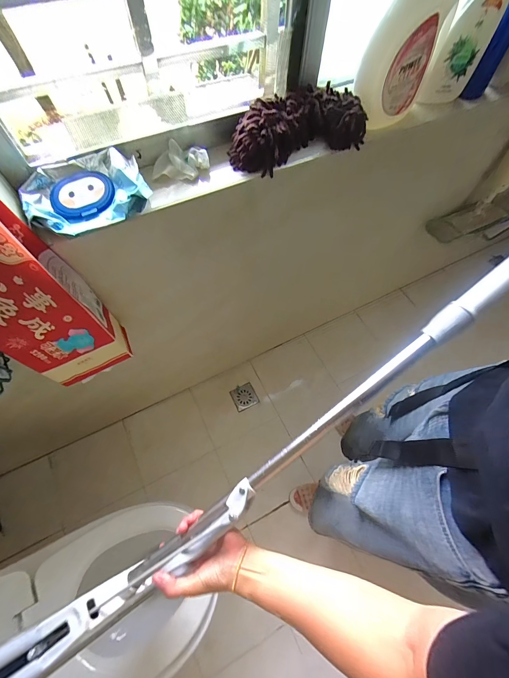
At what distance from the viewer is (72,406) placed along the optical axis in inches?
45.50

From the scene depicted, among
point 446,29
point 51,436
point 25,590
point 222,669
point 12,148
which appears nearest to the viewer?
point 12,148

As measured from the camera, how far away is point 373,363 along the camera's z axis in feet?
4.837

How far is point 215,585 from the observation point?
0.354 meters

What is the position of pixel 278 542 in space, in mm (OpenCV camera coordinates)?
(89, 753, 1079)

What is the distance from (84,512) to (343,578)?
4.122 ft

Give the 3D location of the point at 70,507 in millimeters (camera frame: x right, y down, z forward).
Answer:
(-745, 683, 1181)

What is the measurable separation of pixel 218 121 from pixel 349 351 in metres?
1.226

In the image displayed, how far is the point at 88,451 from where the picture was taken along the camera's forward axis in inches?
49.10

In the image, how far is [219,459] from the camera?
49.60 inches

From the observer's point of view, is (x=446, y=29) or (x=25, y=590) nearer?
(x=446, y=29)

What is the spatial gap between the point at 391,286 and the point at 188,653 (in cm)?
164.7

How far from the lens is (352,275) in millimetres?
1403

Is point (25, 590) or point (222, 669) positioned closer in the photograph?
point (25, 590)

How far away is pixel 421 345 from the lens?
1.215 ft

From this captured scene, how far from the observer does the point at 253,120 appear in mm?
521

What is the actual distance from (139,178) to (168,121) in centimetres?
13.3

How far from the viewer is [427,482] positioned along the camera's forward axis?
1.262ft

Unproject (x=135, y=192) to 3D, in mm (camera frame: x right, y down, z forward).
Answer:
(-187, -231, 460)

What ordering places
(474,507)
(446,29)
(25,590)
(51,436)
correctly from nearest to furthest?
(474,507) → (446,29) → (25,590) → (51,436)

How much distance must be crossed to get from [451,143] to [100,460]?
1657 mm

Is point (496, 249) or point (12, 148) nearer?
point (12, 148)

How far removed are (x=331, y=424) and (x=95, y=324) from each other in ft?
1.503
